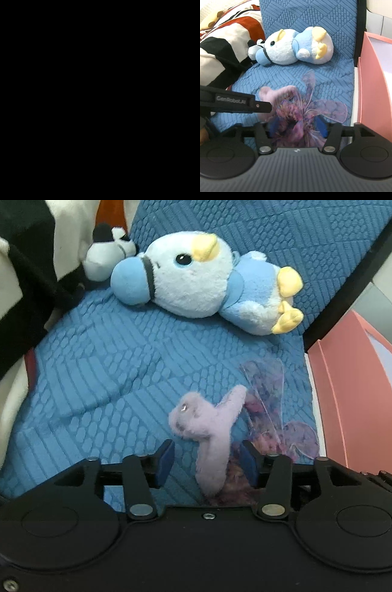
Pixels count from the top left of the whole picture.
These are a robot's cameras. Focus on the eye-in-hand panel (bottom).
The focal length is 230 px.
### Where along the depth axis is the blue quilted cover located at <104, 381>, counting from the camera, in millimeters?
Around 216mm

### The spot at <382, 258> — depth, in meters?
Around 0.218m

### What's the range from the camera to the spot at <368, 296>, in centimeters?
Around 29.1cm

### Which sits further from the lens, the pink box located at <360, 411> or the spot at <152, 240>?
The spot at <152, 240>

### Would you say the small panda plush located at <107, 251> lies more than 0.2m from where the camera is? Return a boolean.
True

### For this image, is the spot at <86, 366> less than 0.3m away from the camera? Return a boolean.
True

